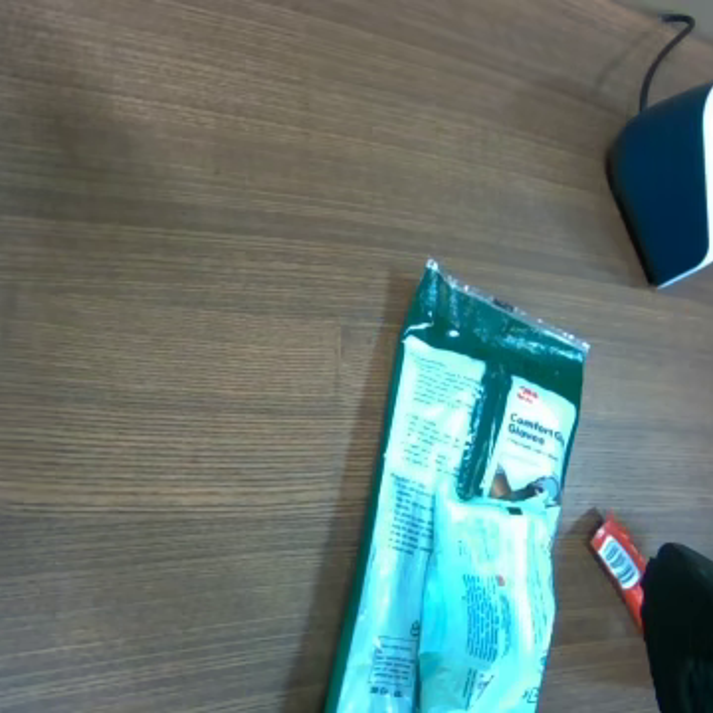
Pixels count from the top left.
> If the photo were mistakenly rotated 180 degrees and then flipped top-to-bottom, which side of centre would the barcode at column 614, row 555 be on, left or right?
left
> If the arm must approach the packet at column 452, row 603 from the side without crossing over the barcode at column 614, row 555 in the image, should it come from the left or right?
left
